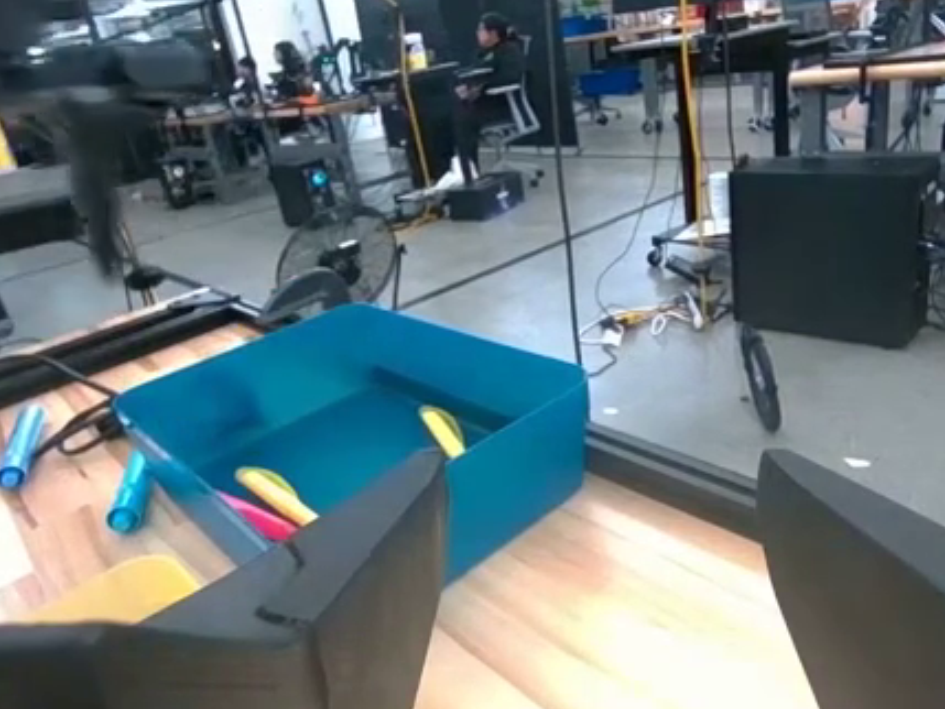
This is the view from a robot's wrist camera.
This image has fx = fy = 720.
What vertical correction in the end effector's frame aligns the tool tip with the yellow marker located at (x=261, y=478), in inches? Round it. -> You'd move 6 inches down.
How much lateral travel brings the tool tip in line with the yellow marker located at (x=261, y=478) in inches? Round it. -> Just about 7 inches to the left.
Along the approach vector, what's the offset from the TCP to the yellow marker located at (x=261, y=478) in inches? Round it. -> 11 inches or so.
